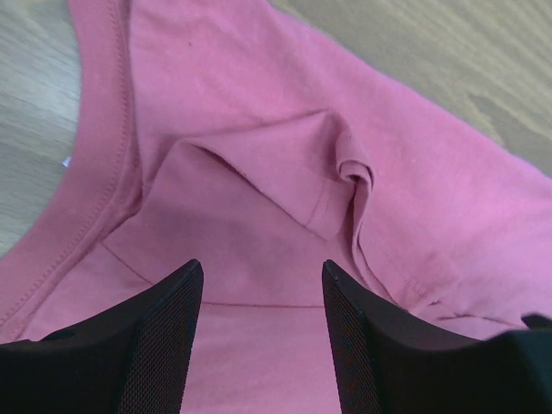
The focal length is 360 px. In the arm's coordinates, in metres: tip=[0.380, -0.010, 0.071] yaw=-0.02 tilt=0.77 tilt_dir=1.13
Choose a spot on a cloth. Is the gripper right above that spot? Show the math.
Cloth: pixel (243, 147)
Spot straight below the gripper: (234, 245)
Gap right in the picture ≈ 0.002 m
Gap up in the picture ≈ 0.050 m
Picture right, in the arm's axes = (cos(yaw), sin(yaw)) = (cos(-0.02), sin(-0.02)) = (1.000, -0.020)
Picture up, in the arm's axes = (-sin(yaw), cos(yaw)) = (0.020, 1.000)
Move = gap right * picture right + gap up * picture up = 0.002 * (1.000, -0.020) + 0.050 * (0.020, 1.000) = (0.003, 0.050) m
New position = tip + move = (0.380, -0.010) + (0.003, 0.050) = (0.383, 0.040) m
Distance to move = sqrt(0.003^2 + 0.050^2) = 0.050 m
Lined up (within 0.02 m)? 0.050 >= 0.02, so no
